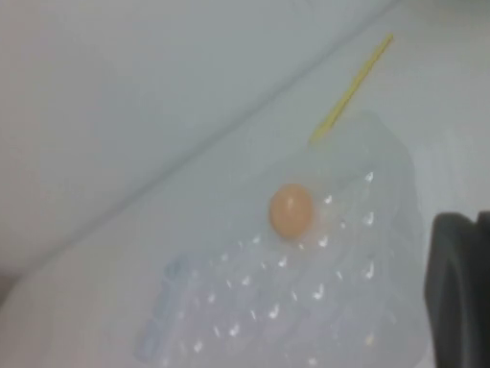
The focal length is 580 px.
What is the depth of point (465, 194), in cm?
42.5
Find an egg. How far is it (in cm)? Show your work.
Location: (291, 211)
Edge pixels: (269, 211), (313, 211)
Size in the image = 313 - 269 = 44 px
Actual size ~ 4.6 cm
Depth = focal length * actual size / size in the image = 580 * 4.6 / 44 = 60.6 cm
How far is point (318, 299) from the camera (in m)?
0.471
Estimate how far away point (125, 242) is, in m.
0.902
